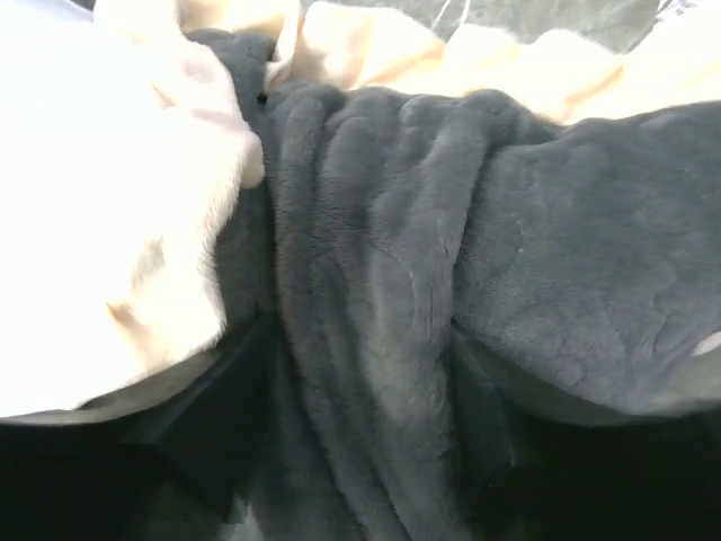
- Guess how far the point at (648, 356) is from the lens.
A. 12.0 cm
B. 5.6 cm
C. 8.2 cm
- A
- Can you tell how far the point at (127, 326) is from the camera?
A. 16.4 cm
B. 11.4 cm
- B
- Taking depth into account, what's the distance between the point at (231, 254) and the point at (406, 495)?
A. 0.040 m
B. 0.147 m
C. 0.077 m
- C
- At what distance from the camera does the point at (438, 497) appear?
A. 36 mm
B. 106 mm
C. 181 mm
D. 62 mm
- B
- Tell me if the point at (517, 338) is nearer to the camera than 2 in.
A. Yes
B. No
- B
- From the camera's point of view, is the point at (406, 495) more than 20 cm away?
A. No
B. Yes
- A
